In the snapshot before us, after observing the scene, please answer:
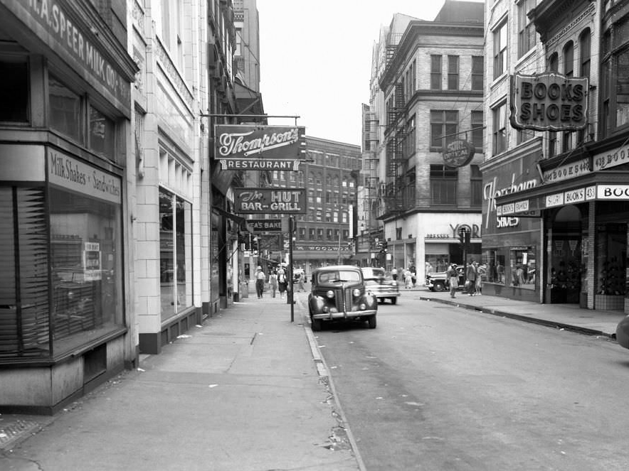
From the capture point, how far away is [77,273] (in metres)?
8.17

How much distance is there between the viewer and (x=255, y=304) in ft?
94.2

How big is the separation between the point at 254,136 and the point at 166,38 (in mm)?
4603

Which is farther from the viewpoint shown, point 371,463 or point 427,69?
point 427,69

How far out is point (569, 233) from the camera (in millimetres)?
25588

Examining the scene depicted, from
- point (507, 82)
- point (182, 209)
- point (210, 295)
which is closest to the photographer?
point (182, 209)

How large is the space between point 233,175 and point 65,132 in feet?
57.8

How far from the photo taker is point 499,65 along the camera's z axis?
3213 cm

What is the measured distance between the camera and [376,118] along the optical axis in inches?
2879

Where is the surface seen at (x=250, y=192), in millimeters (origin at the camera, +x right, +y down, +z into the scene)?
(-2449, -1653, 24320)

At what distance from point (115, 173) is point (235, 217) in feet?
45.2

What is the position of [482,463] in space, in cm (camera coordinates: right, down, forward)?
(151, 205, 568)

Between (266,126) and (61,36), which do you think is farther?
(266,126)

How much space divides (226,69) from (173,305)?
15.5 metres

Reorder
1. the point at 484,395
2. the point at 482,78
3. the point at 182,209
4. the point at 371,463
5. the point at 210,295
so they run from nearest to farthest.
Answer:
the point at 371,463 < the point at 484,395 < the point at 182,209 < the point at 210,295 < the point at 482,78

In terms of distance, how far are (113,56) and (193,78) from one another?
355 inches

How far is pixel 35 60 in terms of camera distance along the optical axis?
6.89m

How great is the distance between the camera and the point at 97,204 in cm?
878

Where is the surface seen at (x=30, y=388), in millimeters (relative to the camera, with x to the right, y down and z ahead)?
(-2989, 1622, 6805)

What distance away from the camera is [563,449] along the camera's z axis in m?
6.05

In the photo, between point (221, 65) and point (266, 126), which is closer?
point (266, 126)

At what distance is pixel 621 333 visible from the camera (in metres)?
10.9

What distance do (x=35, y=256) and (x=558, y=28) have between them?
76.0 ft
